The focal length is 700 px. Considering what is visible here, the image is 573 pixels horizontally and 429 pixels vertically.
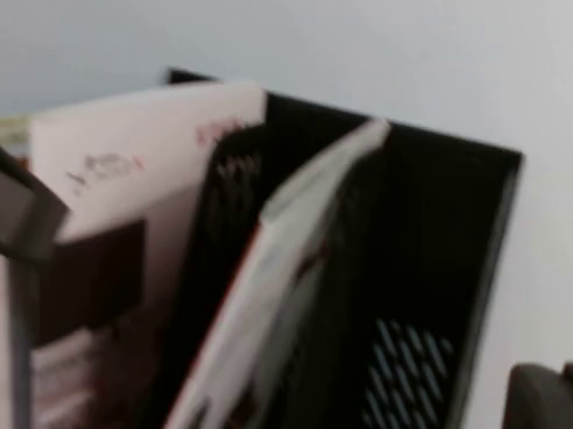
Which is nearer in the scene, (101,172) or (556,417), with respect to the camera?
(556,417)

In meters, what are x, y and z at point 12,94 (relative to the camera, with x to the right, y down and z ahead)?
(-0.214, -0.094, 0.550)

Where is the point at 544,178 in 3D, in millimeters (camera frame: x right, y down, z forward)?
(155, -22, 431)

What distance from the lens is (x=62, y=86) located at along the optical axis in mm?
533

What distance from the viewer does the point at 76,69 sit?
20.65 inches

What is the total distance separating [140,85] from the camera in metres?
0.51

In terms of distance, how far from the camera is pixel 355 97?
455mm

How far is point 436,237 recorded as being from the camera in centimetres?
44.6

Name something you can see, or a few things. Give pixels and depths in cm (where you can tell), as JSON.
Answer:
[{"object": "book", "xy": [269, 281]}, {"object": "holder", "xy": [431, 281], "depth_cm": 45.3}]

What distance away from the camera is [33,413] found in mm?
380

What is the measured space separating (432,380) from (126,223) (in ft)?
0.77

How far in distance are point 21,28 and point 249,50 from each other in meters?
0.19

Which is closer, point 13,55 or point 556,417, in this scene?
point 556,417

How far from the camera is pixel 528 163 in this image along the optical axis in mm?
430

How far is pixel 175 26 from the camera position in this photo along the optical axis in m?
0.49

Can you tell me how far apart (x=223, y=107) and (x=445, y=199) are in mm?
150

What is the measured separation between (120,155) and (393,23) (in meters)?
0.20

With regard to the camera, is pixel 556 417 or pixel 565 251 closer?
pixel 556 417
